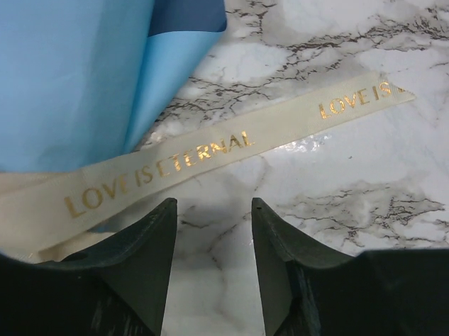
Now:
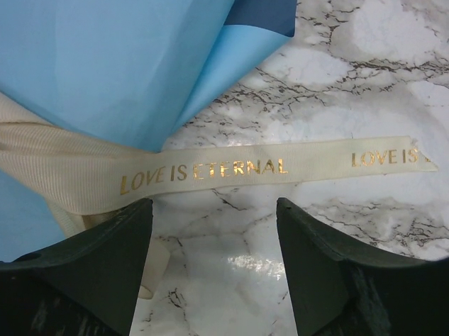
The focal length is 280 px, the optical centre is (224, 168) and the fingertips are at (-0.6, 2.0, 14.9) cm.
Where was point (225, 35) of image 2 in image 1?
[153, 47]
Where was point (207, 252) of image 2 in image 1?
[177, 277]
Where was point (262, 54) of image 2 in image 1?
[196, 57]
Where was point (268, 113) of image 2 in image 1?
[210, 121]
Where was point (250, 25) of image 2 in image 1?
[176, 30]
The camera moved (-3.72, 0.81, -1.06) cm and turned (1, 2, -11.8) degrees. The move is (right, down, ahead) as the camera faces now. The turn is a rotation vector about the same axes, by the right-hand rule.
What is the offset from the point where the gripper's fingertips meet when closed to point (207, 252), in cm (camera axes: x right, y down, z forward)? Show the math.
Same point in image 1: (177, 277)
Lens distortion: small
With the camera's turn undone = (177, 277) rotated by (-1, -2, 11.8) degrees = (144, 270)
Shift in x = 144 - 207 = -63 px
Pixels from centre = 144 - 224 = -80 px
Depth = (focal length * move right - pixels from centre * move ahead) / shift = (280 * (-3.72) - (-80) * (-1.06)) / (-63) = (-1041.6 - 84.8) / (-63) = -1126.4 / (-63) = 17.9 cm
Right of the camera = (x - centre x) * depth / focal length = (207 - 224) * 17.9 / 280 = -1.1 cm
Down from the camera = (y - centre y) * depth / focal length = (252 - 168) * 17.9 / 280 = 5.4 cm
Offset = (right, down, depth) - fingertips = (-1.1, 5.4, 17.9) - (-0.6, 2.0, 14.9) = (-0.5, 3.4, 3.0) cm
If I closed now, would that point be between the fingertips? no
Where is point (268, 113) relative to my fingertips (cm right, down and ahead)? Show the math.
Same point in image 1: (210, 121)
Lens distortion: small
With the camera's turn undone = (210, 121) rotated by (-1, -2, 11.8) degrees = (210, 123)
Shift in x = 210 - 268 = -58 px
Pixels from centre = 210 - 224 = -14 px
Depth = (focal length * move right - pixels from centre * move ahead) / shift = (280 * (-3.72) - (-14) * (-1.06)) / (-58) = (-1041.6 - 14.84) / (-58) = -1056.44 / (-58) = 18.2 cm
Right of the camera = (x - centre x) * depth / focal length = (268 - 224) * 18.2 / 280 = 2.9 cm
Down from the camera = (y - centre y) * depth / focal length = (113 - 168) * 18.2 / 280 = -3.6 cm
Offset = (right, down, depth) - fingertips = (2.9, -3.6, 18.2) - (-0.6, 2.0, 14.9) = (3.5, -5.6, 3.3) cm
If I closed now, would that point be between the fingertips? no
